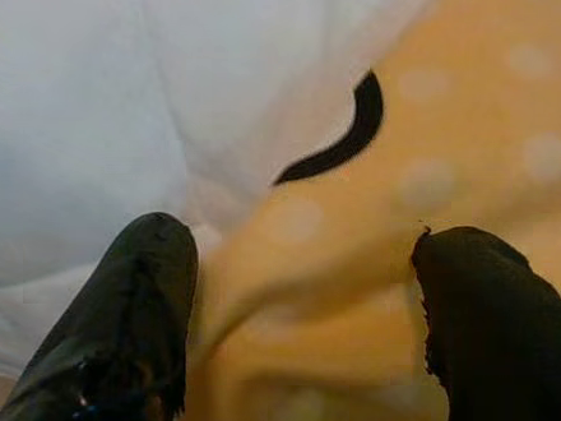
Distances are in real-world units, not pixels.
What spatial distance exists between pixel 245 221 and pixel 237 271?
0.015 m

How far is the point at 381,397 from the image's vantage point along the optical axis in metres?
0.108

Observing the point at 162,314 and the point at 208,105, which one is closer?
the point at 162,314

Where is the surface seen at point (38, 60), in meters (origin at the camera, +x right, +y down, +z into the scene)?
(-0.061, -0.037, 0.127)

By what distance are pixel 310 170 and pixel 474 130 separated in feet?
0.128

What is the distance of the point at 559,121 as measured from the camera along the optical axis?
0.123 m

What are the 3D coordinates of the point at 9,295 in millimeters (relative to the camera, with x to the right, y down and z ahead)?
(-74, 23, 140)

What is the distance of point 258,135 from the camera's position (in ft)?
0.420

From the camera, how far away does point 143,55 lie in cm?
12.9

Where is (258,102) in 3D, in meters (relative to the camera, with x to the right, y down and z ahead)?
(-0.006, -0.027, 0.130)

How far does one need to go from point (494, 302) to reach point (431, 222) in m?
0.038

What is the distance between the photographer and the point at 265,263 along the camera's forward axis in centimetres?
10.8

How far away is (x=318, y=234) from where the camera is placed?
110 millimetres

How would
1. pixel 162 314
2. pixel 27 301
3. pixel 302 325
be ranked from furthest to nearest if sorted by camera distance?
pixel 27 301
pixel 302 325
pixel 162 314

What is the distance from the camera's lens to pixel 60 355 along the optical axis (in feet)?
0.210

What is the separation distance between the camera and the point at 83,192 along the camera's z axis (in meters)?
0.126

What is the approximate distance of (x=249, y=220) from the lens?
4.72 inches

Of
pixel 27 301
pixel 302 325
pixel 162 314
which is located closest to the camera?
pixel 162 314

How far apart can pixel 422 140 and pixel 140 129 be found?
0.067 meters

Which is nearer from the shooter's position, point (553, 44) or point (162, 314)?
point (162, 314)

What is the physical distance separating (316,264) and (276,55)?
0.058 meters

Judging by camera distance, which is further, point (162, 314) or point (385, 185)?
point (385, 185)
